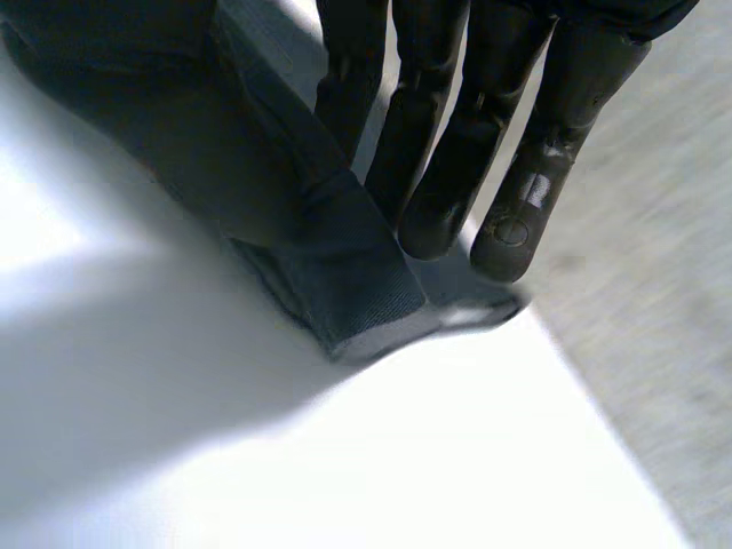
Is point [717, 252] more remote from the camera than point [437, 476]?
yes
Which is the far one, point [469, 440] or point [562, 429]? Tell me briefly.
Point [562, 429] is further.
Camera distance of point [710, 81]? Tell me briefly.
Close to 463 mm.
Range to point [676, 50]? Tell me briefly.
About 475 mm from the camera.
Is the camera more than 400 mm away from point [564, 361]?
yes
